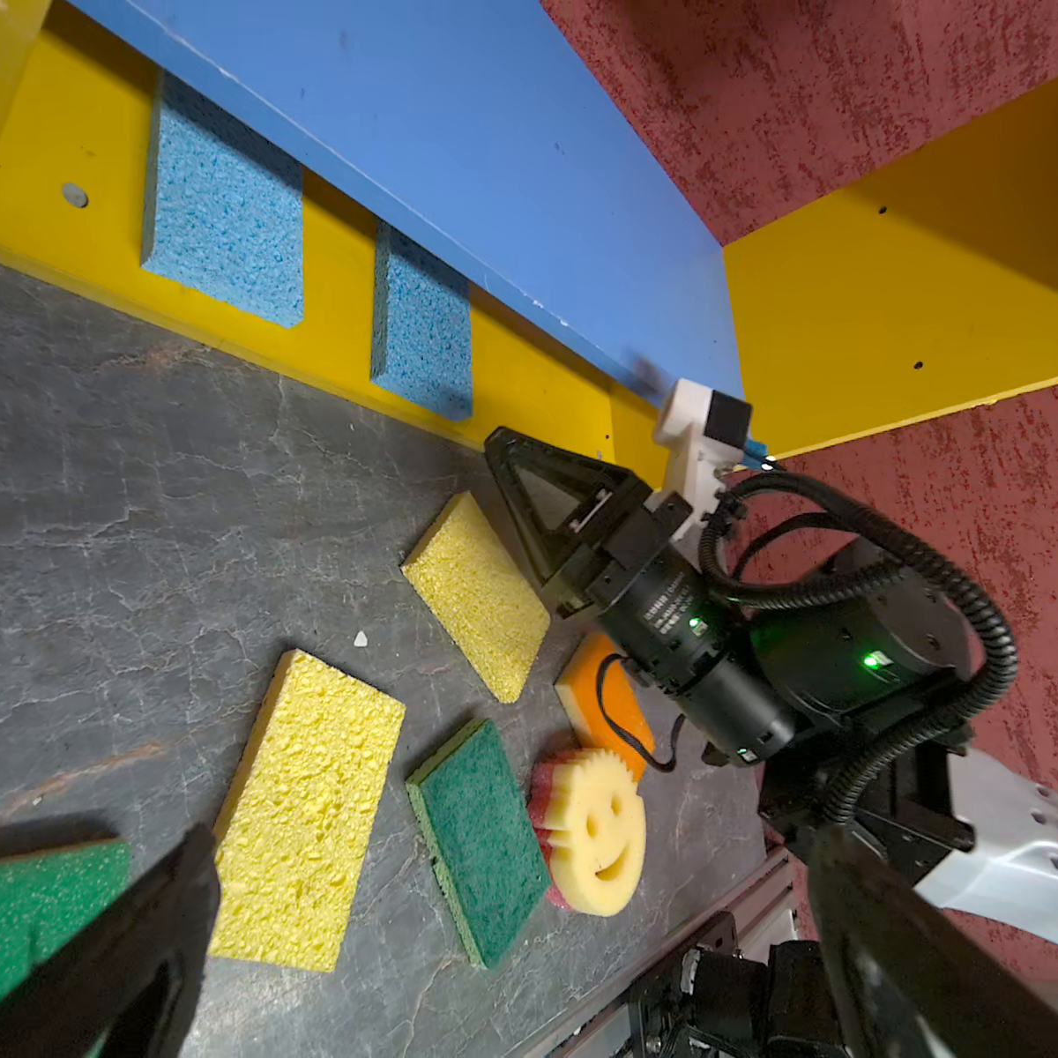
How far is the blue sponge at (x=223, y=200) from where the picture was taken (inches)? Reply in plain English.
The camera is separated from the blue sponge at (x=223, y=200) by 11.8 in.
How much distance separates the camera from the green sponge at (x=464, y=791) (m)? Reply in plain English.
The distance between the lens and the green sponge at (x=464, y=791) is 0.356 m.
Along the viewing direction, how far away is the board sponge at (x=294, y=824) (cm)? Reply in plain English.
The camera sees the board sponge at (x=294, y=824) at a depth of 27.7 cm.
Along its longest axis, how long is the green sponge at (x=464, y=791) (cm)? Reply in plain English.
Physically, the green sponge at (x=464, y=791) is about 12.1 cm in length.
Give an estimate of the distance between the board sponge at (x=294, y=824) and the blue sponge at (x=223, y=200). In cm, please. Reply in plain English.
The vector from the board sponge at (x=294, y=824) to the blue sponge at (x=223, y=200) has a length of 28.7 cm.
